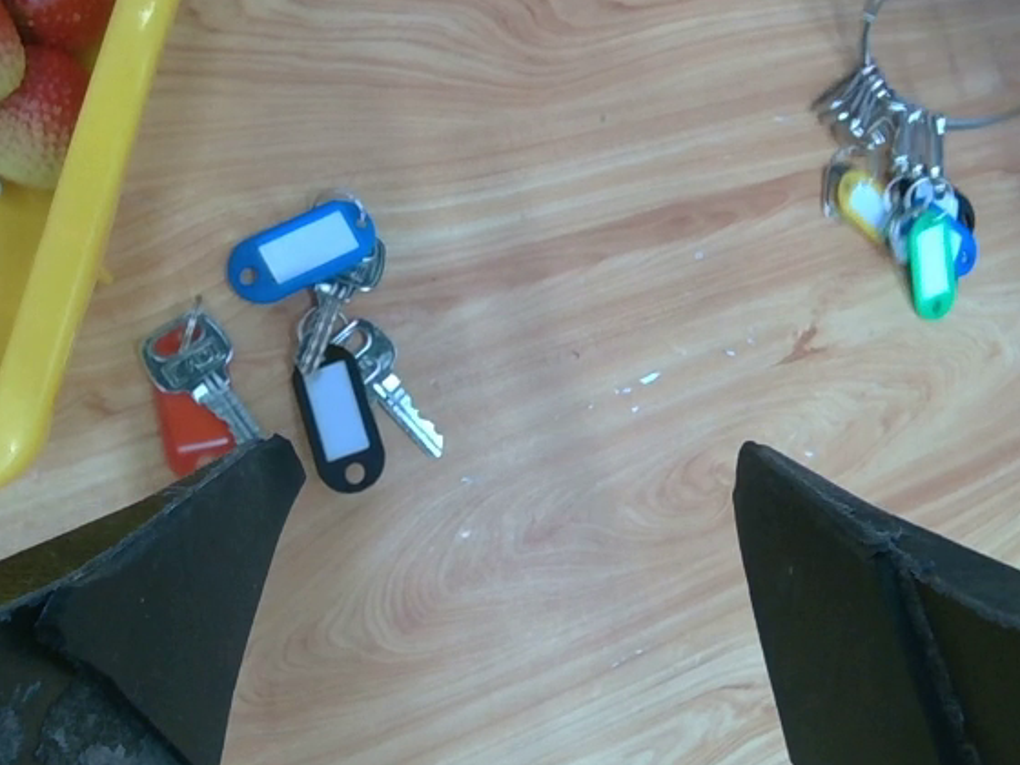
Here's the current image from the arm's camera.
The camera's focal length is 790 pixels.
- Is the black-tagged key near column 330, row 390 too wide to grasp if the fingers open to 0.008 m?
= yes
- Which side of the image would the green tag move toward on its way to the black-tagged key near column 330, row 390, the left or the right?
= left
- Compared with the green tag, is the blue-tagged key near column 297, row 254 further right or left in the photo?
= left
- if the fingers only open to 0.01 m, is the blue-tagged key near column 297, row 254 narrow enough for them?
= no
- Answer up or down. In the frame, which way is the black-tagged key near column 330, row 390 from the blue-tagged key near column 297, row 254?
= down
- As the frame is displayed, does the green tag sit down or up from the black-tagged key near column 330, row 390?
= up
